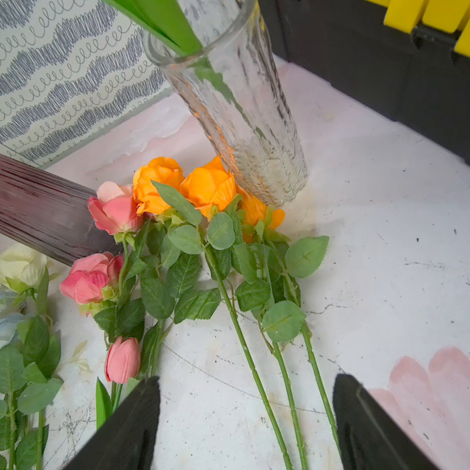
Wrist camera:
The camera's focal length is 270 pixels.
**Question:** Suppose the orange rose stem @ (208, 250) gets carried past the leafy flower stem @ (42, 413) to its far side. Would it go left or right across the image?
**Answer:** left

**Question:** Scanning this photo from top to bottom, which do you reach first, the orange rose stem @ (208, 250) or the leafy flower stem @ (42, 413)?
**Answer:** the orange rose stem

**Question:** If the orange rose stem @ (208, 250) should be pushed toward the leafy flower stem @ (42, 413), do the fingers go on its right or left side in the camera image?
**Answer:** right

